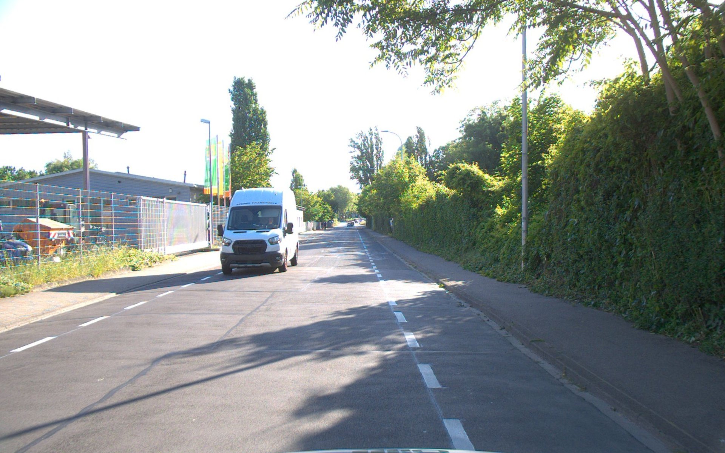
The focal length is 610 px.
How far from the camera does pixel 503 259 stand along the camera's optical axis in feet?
56.7

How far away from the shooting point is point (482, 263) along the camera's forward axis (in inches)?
735

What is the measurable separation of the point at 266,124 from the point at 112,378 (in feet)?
169

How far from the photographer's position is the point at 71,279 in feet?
55.8

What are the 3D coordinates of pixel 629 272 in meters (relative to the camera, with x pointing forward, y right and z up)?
(9.10, 3.89, -0.71)

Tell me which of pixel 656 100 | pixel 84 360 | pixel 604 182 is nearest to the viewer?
pixel 84 360

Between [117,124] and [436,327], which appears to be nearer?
[436,327]

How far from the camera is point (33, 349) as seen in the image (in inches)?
319

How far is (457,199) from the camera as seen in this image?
2502 cm

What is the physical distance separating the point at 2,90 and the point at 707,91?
682 inches

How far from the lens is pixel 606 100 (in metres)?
10.2

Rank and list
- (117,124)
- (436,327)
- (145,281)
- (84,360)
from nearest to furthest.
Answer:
(84,360) → (436,327) → (145,281) → (117,124)

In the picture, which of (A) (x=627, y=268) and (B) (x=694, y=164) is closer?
(B) (x=694, y=164)

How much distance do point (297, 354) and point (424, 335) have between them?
6.79 ft

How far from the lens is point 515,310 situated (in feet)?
33.5

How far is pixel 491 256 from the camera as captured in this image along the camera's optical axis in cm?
1870

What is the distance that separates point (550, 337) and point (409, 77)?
416 cm

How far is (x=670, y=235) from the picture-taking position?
312 inches

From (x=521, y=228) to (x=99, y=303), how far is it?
10850 millimetres

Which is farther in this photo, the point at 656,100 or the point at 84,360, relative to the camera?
the point at 656,100

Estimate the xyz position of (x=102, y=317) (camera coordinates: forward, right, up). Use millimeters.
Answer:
(10986, -4786, -1630)

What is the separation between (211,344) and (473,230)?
15.4 meters

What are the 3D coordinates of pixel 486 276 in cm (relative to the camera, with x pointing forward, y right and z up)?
(1660, 321, -138)
